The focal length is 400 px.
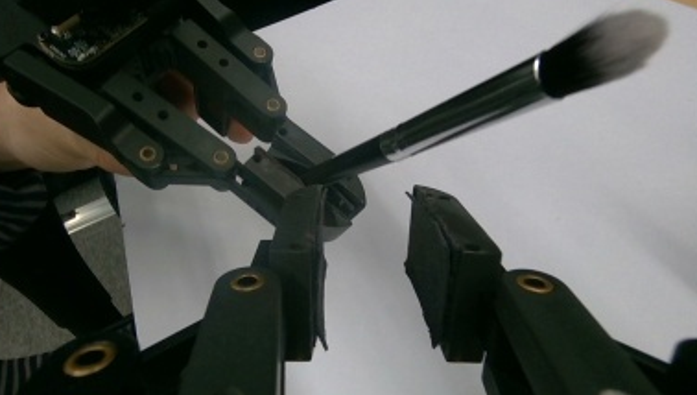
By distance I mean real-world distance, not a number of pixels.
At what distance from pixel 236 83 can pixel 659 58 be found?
0.338m

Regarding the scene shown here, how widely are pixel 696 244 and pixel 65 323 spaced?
56.0cm

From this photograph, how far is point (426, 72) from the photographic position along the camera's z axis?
0.351m

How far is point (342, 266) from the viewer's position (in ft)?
0.797

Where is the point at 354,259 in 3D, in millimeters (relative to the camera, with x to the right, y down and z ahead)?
(4, 38, 245)

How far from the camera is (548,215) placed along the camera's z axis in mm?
245

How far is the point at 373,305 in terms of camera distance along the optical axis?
225 mm

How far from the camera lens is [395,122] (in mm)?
317

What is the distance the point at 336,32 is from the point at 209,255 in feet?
0.887

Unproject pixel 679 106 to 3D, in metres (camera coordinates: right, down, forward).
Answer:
(0.227, -0.063, 0.284)

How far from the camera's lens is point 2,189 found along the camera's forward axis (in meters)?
0.224

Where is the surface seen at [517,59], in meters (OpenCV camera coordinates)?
(0.141, -0.115, 0.343)

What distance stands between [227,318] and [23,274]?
42.5cm

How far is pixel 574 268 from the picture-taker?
0.728 ft

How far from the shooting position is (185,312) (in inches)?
9.40

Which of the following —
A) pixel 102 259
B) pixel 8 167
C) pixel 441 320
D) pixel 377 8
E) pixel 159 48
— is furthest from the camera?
pixel 102 259

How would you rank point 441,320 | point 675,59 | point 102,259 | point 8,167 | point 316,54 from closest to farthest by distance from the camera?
point 441,320 → point 8,167 → point 675,59 → point 316,54 → point 102,259

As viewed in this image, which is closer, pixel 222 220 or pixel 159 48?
pixel 159 48

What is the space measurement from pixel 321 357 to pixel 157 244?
0.145 m

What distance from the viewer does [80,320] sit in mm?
430

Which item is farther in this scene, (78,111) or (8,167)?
(8,167)

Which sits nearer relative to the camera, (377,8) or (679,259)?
(679,259)

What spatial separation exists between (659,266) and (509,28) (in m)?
0.248
